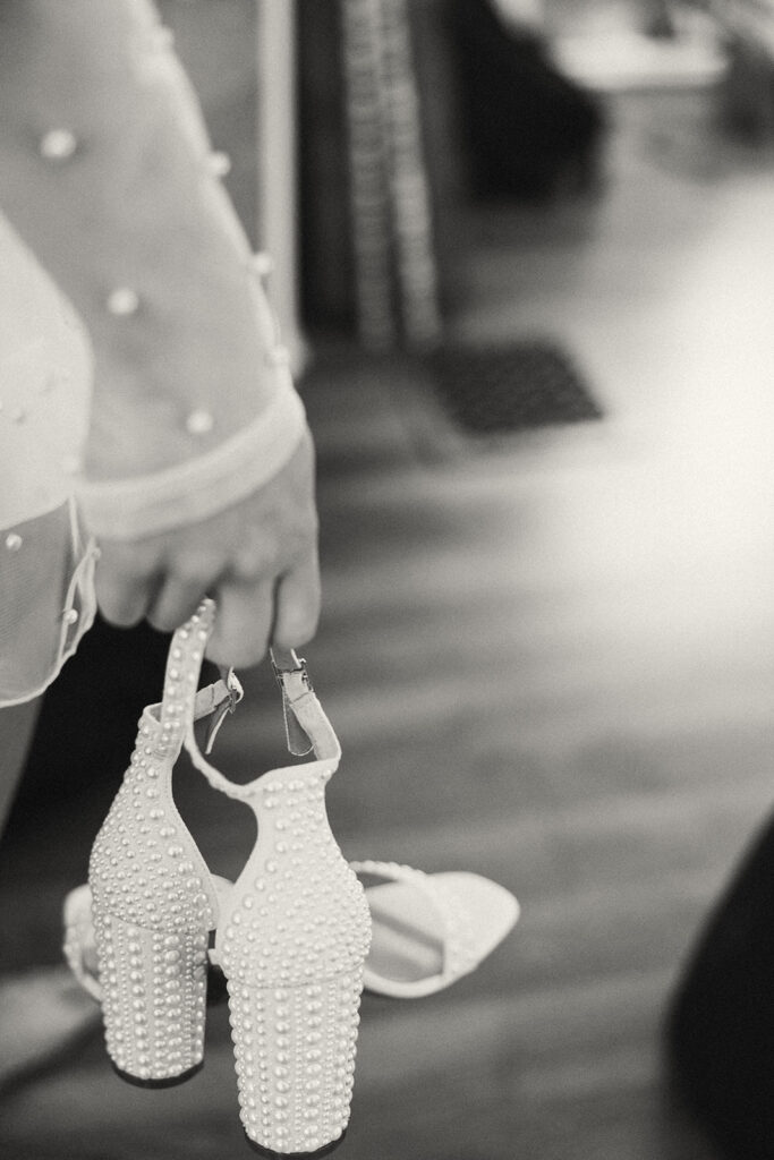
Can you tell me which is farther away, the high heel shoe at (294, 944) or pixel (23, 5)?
The high heel shoe at (294, 944)

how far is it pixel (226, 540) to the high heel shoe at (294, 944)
Approximately 8.4 inches

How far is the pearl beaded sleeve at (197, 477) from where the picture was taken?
Approximately 30.4 inches

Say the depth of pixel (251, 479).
Approximately 30.7 inches

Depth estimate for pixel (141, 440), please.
Approximately 30.4 inches

